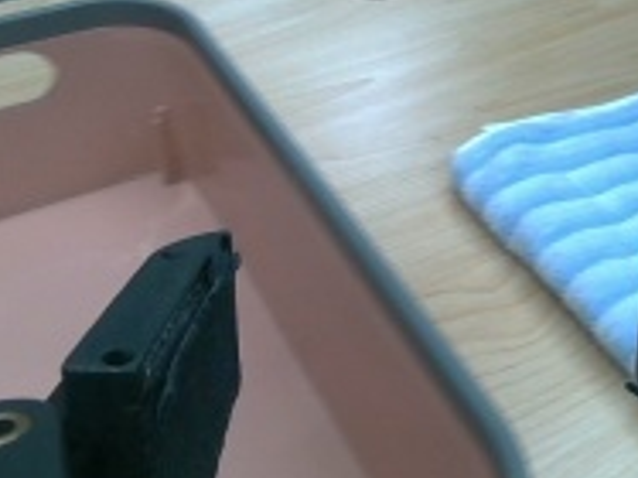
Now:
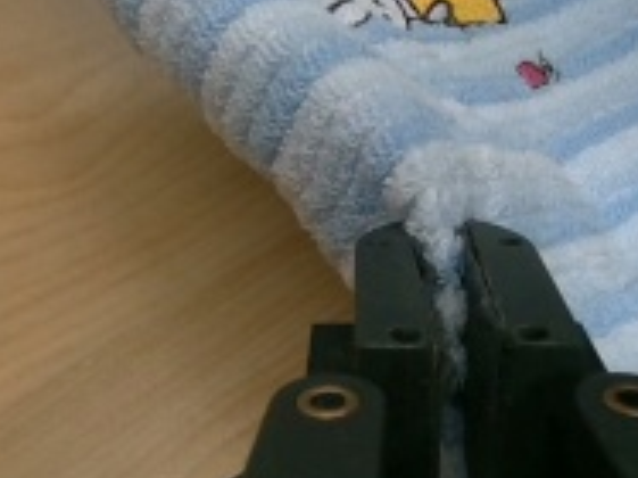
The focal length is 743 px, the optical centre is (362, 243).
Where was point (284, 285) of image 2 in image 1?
out of view
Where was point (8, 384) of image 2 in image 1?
[520, 464]
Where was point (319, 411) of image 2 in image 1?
on the gripper
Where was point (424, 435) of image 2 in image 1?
on the gripper
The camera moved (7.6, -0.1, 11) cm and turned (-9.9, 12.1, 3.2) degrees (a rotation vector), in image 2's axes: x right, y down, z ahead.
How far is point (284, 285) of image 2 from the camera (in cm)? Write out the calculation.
Same point in image 1: out of view, so can't triangulate
Depth ≈ 18.0 cm
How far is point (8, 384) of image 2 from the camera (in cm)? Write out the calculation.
Same point in image 1: (520, 464)
Lens distortion: small
Without the rotation = (520, 464) rotated by (9.9, -12.1, -3.2) degrees = (366, 322)
Disparity in x = 366 - 8 = 358 px
Pixels from centre = 366 - 362 = 4 px
Depth = (focal length × move right - pixels from centre × move ahead) / disparity = (743 × 7.6 - 4 × 11) / 358 = (5646.8 - 44) / 358 = 5602.8 / 358 = 15.7 cm
